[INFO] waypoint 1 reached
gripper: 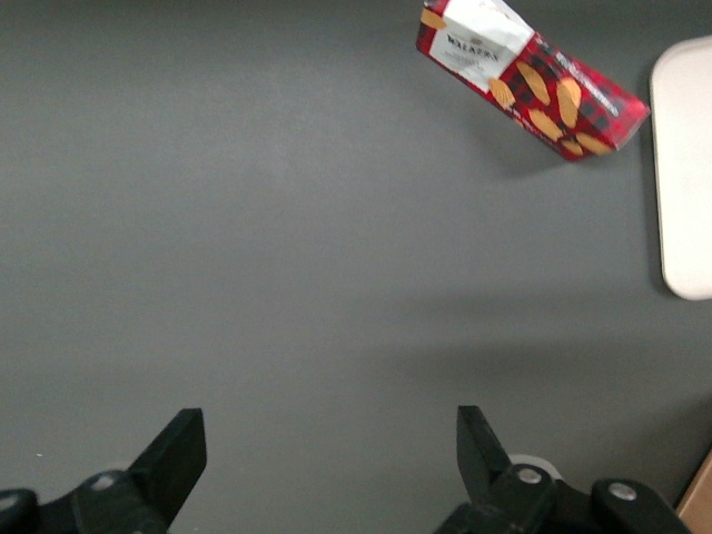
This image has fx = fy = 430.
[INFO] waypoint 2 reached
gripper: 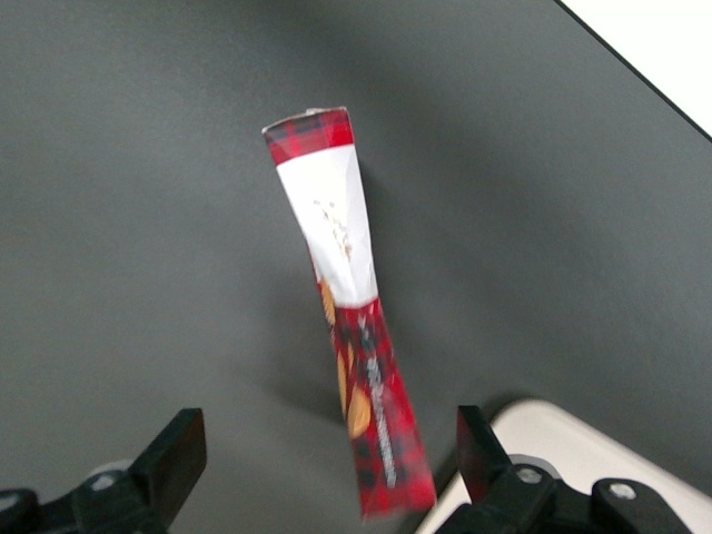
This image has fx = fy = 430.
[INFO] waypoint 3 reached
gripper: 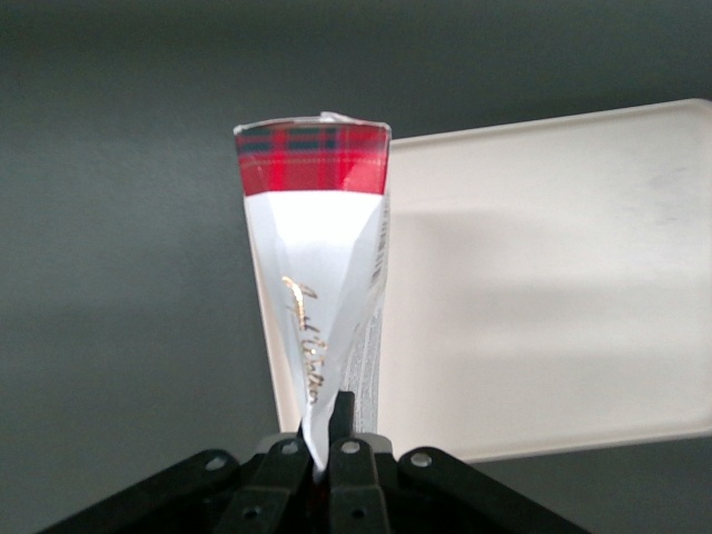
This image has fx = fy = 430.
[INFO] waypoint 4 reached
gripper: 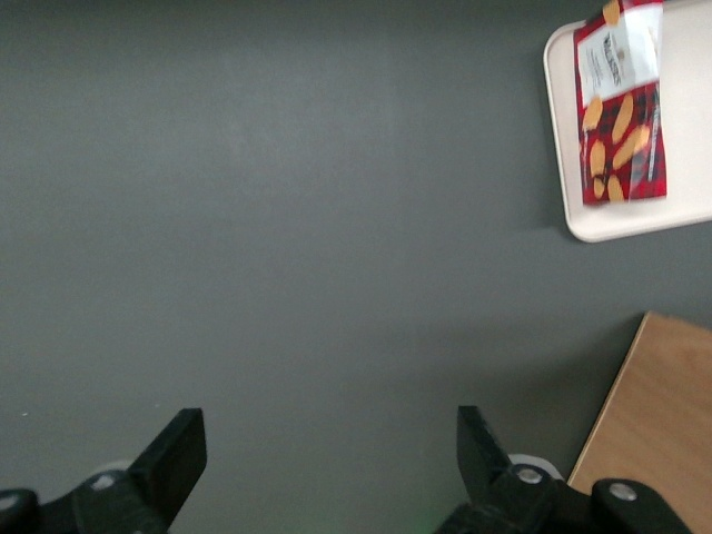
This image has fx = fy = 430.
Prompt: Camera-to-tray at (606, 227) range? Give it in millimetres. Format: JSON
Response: {"value_mm": 556}

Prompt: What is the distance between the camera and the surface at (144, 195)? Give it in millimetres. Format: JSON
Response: {"value_mm": 583}

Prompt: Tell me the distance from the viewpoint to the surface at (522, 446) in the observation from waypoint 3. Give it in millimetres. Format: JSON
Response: {"value_mm": 355}

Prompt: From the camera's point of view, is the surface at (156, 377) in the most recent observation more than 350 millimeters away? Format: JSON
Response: {"value": true}

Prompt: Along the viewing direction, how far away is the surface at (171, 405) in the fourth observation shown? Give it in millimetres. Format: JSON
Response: {"value_mm": 623}

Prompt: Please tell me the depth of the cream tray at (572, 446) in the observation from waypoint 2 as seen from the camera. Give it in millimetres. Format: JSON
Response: {"value_mm": 335}

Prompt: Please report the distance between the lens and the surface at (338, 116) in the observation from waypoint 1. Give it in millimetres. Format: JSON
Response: {"value_mm": 482}

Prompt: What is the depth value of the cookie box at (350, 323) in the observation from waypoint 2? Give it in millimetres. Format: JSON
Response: {"value_mm": 212}

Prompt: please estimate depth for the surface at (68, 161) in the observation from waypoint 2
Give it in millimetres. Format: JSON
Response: {"value_mm": 296}

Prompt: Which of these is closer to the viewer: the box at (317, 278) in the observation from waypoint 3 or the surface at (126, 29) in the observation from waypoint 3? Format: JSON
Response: {"value": "box at (317, 278) in the observation from waypoint 3"}

